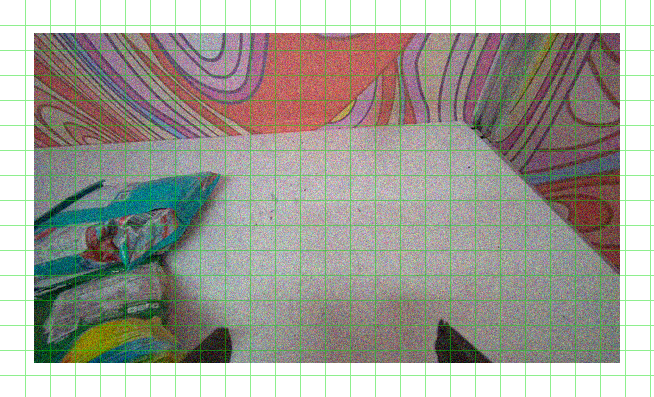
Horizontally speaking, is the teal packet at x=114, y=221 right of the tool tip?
No
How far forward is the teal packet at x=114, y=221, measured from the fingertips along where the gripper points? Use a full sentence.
Moving straight along its axis, the tool tip reaches the level of the teal packet at x=114, y=221 after 10.0 centimetres.
